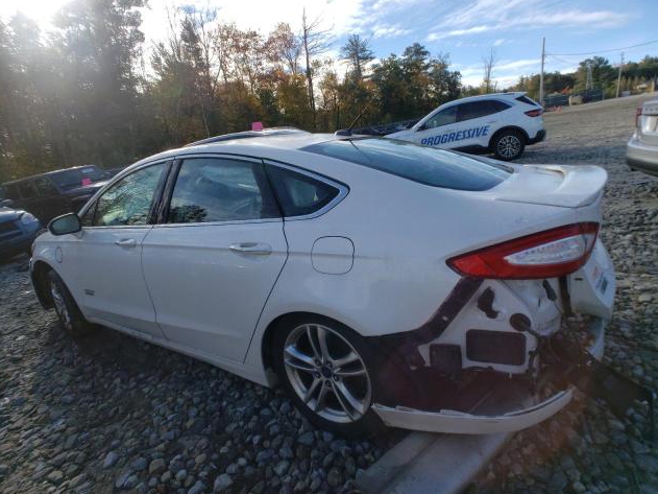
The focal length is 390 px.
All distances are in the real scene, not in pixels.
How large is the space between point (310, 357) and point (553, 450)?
120 centimetres

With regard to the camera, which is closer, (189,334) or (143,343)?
(189,334)

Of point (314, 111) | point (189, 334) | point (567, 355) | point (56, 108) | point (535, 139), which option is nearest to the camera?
point (567, 355)

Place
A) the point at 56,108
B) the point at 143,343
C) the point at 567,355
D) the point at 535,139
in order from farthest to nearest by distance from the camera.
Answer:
the point at 56,108 > the point at 535,139 > the point at 143,343 > the point at 567,355

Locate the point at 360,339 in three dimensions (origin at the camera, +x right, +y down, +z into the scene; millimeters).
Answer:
(138, 409, 1707)

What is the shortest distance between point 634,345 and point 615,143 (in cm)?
954

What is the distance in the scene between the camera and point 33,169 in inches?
877

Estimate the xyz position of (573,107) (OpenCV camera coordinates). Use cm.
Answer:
(2315, -1327, 3677)

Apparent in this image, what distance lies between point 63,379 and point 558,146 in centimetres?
1226

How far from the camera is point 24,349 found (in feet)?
12.2

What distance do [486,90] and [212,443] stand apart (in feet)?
163

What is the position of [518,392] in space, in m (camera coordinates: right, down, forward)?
(0.76, 0.58, 1.54)

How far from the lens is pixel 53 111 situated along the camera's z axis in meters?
23.1

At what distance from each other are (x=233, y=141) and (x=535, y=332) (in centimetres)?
199

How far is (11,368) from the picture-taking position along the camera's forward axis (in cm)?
341

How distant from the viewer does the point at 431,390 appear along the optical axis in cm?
161

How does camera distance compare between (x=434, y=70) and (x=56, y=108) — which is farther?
(x=434, y=70)

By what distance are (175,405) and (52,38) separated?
93.8 ft

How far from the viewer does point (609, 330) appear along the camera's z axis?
8.29 feet

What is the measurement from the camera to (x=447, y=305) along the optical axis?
1488mm

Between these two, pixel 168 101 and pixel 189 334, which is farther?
pixel 168 101

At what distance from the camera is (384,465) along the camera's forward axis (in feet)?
5.71

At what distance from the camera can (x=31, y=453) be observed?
7.68 feet
